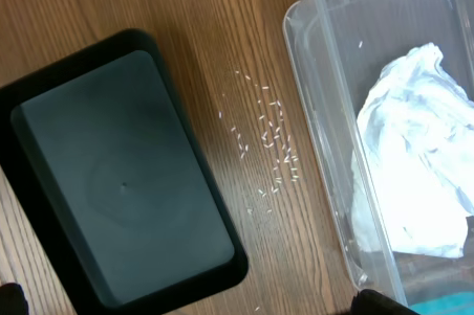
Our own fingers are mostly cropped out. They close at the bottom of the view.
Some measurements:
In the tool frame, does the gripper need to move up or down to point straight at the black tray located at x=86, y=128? down
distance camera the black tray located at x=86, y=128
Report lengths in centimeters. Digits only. 36.2
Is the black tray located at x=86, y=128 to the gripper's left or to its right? left
